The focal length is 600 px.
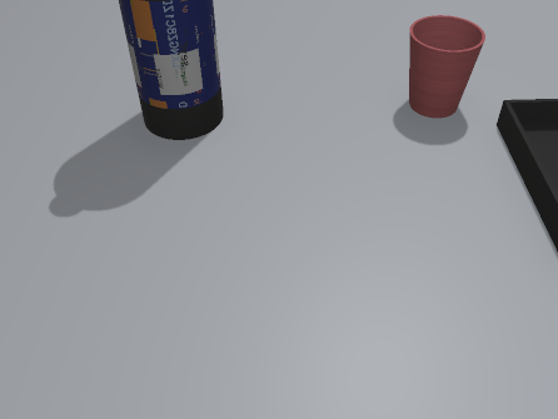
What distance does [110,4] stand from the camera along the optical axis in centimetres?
86.1

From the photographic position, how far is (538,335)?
458 mm

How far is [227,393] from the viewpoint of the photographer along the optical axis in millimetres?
429

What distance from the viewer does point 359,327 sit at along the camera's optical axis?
1.531 ft

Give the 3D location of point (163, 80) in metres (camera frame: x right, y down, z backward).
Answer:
(-0.113, -0.126, -0.584)

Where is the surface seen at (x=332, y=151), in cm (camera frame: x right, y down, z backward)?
(5.5, -6.0, -61.9)

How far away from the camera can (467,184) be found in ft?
1.905

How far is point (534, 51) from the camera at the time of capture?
2.478 ft

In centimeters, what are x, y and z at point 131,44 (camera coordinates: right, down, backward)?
(-14.1, -15.8, -57.4)

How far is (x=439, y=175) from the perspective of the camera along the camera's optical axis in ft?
1.936

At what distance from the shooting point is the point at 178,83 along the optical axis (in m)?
0.587

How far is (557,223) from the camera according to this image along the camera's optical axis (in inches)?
20.30

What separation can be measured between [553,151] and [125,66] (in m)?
0.504
